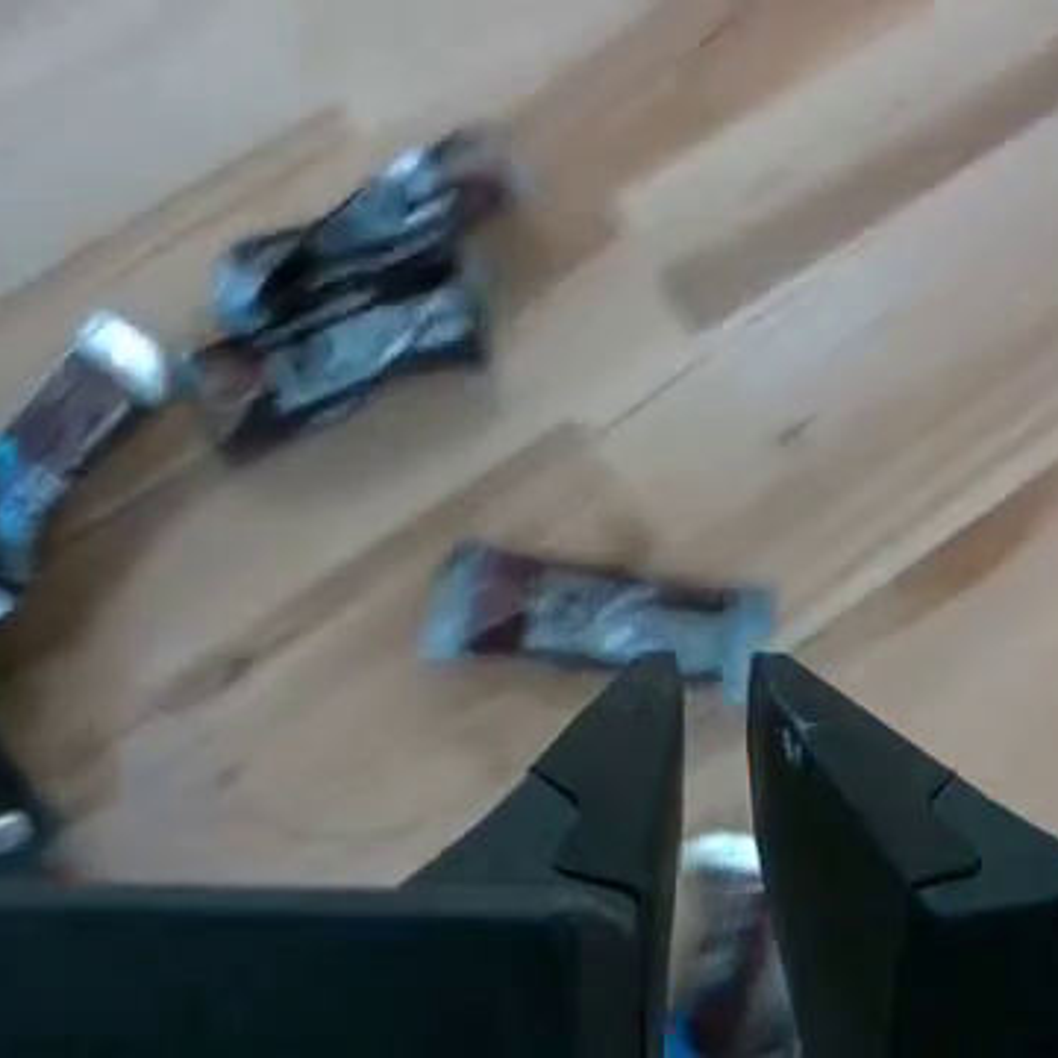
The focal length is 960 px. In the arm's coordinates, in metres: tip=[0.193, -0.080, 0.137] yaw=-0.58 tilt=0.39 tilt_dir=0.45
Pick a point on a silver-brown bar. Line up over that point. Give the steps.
Silver-brown bar: pixel (583, 612)
Spot straight below the gripper: (562, 600)
Offset right in the picture ≈ 0.005 m
Offset up in the picture ≈ -0.003 m
Picture right, in the arm's axes = (cos(yaw), sin(yaw)) = (cos(-0.58), sin(-0.58)) = (0.836, -0.548)
Picture up, in the arm's axes = (-sin(yaw), cos(yaw)) = (0.548, 0.836)
Move = offset right × picture right + offset up × picture up = 0.005 × (0.836, -0.548) + (-0.003) × (0.548, 0.836) = (0.003, -0.005) m
Target = tip + move = (0.193, -0.080) + (0.003, -0.005) = (0.196, -0.085) m
Distance to move = √(0.003² + (-0.005)²) = 0.006 m
Lined up already (within 0.02 m)? 0.006 < 0.02, so yes
